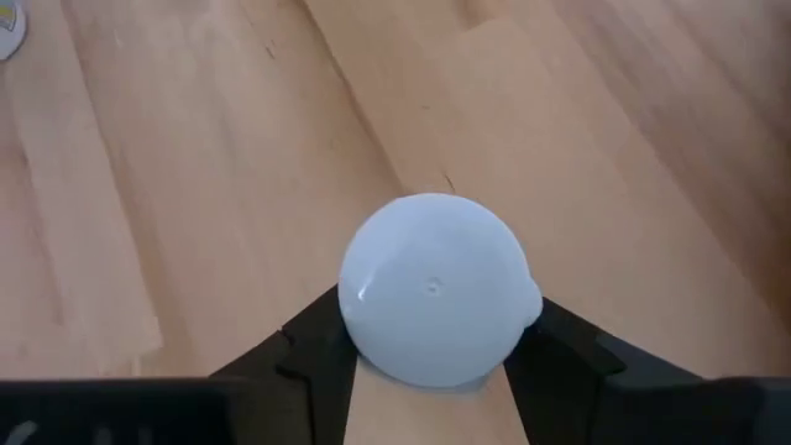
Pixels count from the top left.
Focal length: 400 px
What's the minimum gripper opening that fits around the white cap at x=440, y=294?
Answer: 39 millimeters.
